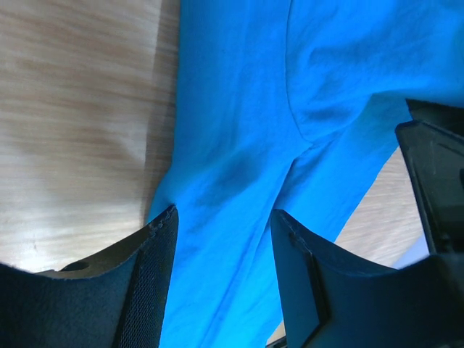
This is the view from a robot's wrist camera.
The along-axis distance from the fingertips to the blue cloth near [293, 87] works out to 3.4 centimeters.
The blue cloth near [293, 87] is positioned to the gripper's right.
